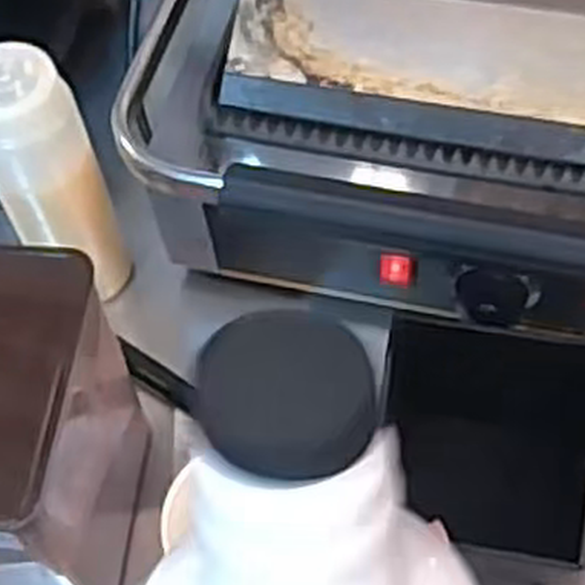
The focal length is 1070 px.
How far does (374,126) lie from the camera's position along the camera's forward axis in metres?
0.596

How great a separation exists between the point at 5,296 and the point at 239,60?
7.62 inches

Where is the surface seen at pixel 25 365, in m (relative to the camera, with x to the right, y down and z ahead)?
(-0.126, 0.034, 0.507)

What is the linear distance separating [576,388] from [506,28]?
0.198 meters

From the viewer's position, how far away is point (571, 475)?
1.812 ft

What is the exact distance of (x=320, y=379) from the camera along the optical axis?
0.220m

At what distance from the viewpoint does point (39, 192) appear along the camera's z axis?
0.626 meters

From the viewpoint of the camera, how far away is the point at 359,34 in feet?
1.957

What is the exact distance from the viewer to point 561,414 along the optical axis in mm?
557

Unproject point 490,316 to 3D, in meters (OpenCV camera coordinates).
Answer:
(0.118, 0.014, 0.630)

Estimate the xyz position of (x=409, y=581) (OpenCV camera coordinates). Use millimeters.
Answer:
(30, 73, 267)

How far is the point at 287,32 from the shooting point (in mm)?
605

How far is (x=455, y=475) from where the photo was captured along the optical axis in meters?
0.574

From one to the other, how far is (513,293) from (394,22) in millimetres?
172

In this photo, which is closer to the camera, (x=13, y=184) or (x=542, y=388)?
(x=542, y=388)

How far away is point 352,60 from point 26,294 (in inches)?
8.74

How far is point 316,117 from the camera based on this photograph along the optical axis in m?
0.604

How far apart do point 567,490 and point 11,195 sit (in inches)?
14.14

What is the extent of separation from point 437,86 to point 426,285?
5.01 inches
